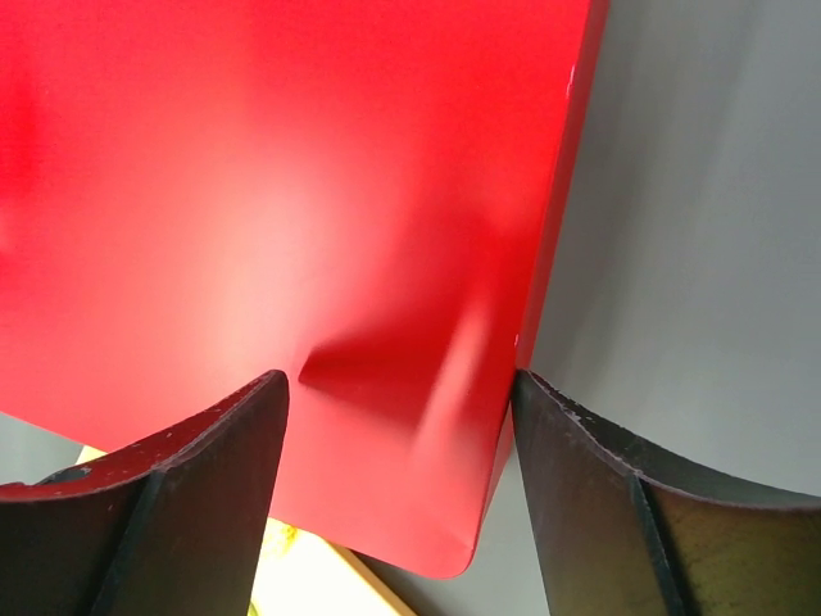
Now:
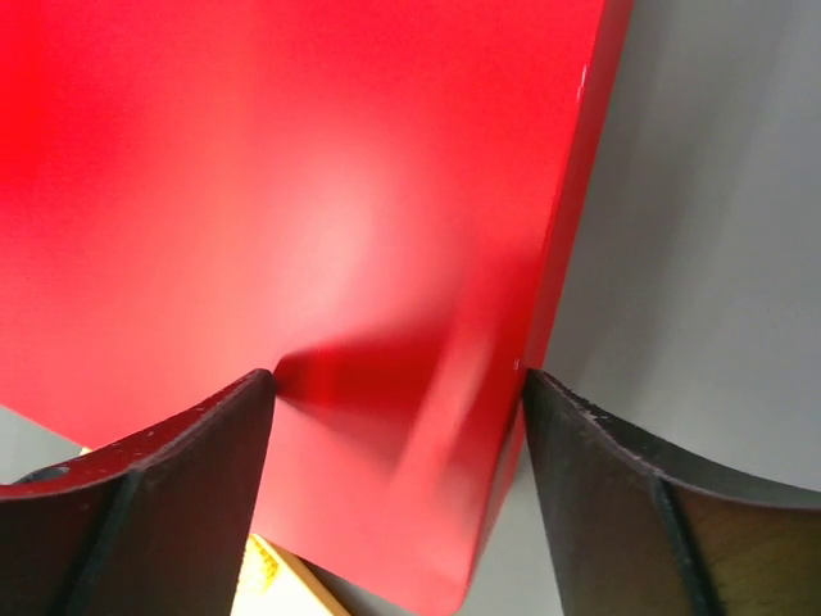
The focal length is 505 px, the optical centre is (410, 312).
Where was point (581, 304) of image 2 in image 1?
[579, 263]
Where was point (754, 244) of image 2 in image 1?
[737, 193]
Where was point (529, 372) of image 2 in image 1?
on the gripper
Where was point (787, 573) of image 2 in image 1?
on the gripper
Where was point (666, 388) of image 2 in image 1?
[663, 336]
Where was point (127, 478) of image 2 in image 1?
on the gripper
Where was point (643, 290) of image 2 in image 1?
[636, 245]
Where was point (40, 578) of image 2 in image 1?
on the gripper
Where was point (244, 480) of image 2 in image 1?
on the gripper
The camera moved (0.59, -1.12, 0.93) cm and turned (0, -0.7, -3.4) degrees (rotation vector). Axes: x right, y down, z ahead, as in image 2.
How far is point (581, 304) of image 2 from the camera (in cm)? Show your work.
Same point in image 1: (579, 263)
Lens distortion: small
With the camera's turn undone = (579, 263) rotated by (0, 0.7, 3.4) degrees = (589, 273)
Disparity in y = 273 - 304 = -31 px
Pixels from centre = 273 - 312 = -39 px
Depth = (focal length × move down - pixels from centre × move ahead) / disparity = (505 × (-1.12) - (-39) × 0.93) / (-31) = (-565.6 - (-36.27)) / (-31) = -529.33 / (-31) = 17.1 cm
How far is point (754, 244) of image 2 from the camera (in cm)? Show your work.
Same point in image 1: (737, 193)
Lens distortion: small
With the camera's turn undone = (737, 193) rotated by (0, 0.7, 3.4) degrees = (752, 212)
Disparity in y = 212 - 244 = -32 px
Pixels from centre = 212 - 312 = -100 px
Depth = (focal length × move down - pixels from centre × move ahead) / disparity = (505 × (-1.12) - (-100) × 0.93) / (-32) = (-565.6 - (-93)) / (-32) = -472.6 / (-32) = 14.8 cm
